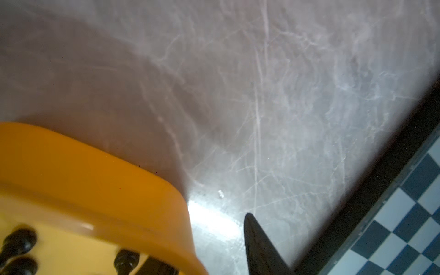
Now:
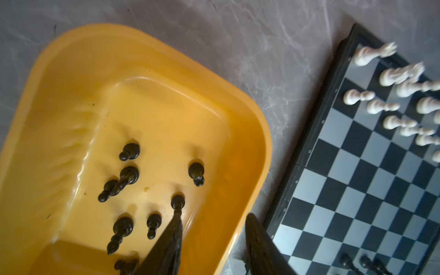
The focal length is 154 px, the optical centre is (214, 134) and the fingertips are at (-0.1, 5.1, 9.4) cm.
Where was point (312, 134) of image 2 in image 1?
[423, 146]
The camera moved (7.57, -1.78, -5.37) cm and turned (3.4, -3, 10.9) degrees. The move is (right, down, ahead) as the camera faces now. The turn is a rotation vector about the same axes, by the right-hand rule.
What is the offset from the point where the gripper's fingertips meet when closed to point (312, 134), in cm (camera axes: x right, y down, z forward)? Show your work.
Match in image 1: (423, 146)
Lens distortion: small
With the camera's turn undone = (423, 146) rotated by (-3.4, 3, -10.9) degrees = (447, 113)
Shift in x = 447 - 312 = 135 px
Pixels from centre = 447 - 214 = 233 px
Depth = (focal length * move right - pixels from centre * move ahead) / shift = (154 * 7.57 - 233 * (-5.37)) / 135 = (1165.78 - (-1251.21)) / 135 = 2416.99 / 135 = 17.9 cm
Right of the camera = (x - centre x) * depth / focal length = (312 - 214) * 17.9 / 154 = 11.4 cm
Down from the camera = (y - centre y) * depth / focal length = (134 - 134) * 17.9 / 154 = 0.0 cm
From the fingertips = (right, down, depth) - fingertips = (11.4, 0.0, 17.9) - (-0.1, 5.1, 9.4) = (11.5, -5.1, 8.5) cm
Would the fingertips close on that exact spot? no
